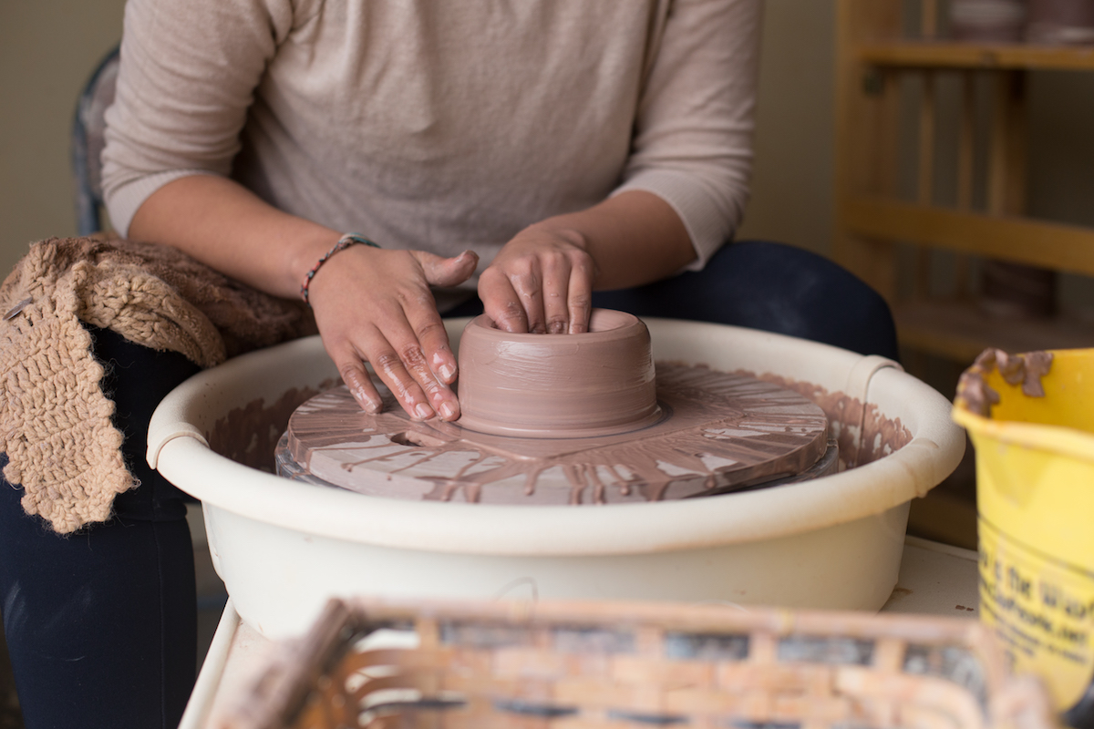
Input: longest dimension the white splash pan
I need it in centimeters. Answer in JSON.
Output: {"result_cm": 45.9}
Input: how long is the clay pot being thrown actually, not in the image
I need it in centimeters. Answer in JSON.
Output: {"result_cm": 13.2}
Input: Range to the white splash pan? I need it in centimeters. Answer in JSON.
Output: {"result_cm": 81.5}
